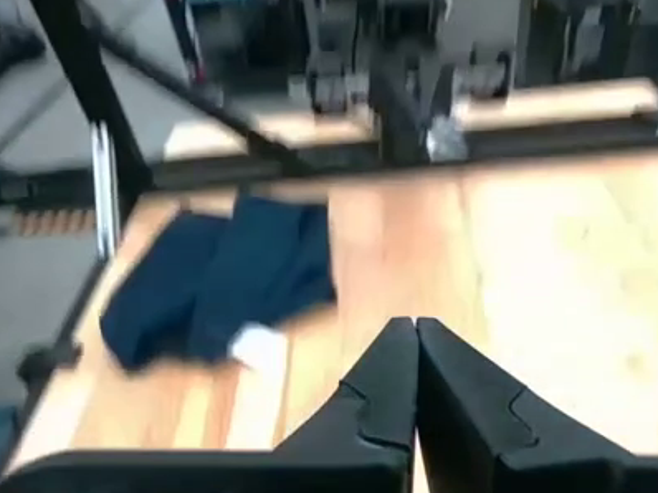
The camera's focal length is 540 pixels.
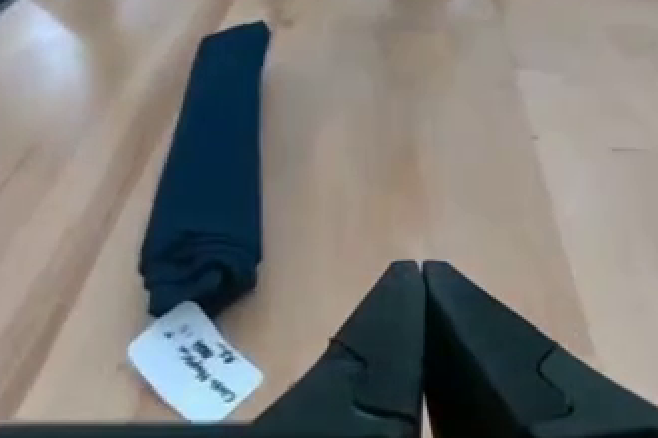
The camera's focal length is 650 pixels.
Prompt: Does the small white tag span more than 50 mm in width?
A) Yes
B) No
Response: B)

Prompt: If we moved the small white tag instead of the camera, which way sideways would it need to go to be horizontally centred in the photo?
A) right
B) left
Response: A)

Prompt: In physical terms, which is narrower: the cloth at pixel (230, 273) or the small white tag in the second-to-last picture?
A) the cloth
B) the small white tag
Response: B)

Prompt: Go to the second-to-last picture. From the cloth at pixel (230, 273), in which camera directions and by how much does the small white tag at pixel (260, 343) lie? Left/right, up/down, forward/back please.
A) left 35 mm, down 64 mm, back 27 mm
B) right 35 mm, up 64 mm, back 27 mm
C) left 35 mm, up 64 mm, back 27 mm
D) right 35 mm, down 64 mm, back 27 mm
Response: D)

